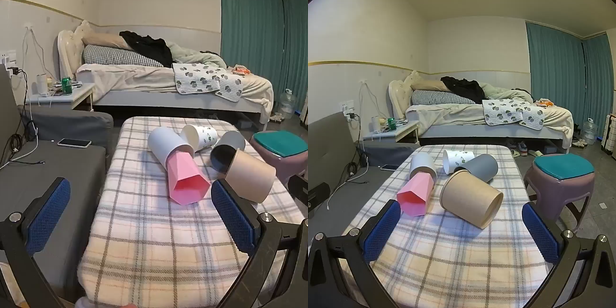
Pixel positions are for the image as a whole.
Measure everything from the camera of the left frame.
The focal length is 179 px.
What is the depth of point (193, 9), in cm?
240.9
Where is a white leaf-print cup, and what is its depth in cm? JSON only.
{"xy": [200, 135], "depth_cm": 41.0}
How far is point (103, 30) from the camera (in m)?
2.583
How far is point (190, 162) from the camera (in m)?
0.303
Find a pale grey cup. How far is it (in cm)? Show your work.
Location: (166, 146)
Opposite edges: (156, 157), (180, 137)
Span in pixels = √((180 - 156)² + (157 - 137)²) = 31 px
True span ≈ 6.7 cm
Distance = focal length · true span / span in pixels = 179 · 6.7 / 31 = 38.7 cm
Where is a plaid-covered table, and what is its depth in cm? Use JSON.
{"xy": [146, 235], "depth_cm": 22.9}
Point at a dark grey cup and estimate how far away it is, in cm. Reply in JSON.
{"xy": [228, 150], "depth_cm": 34.8}
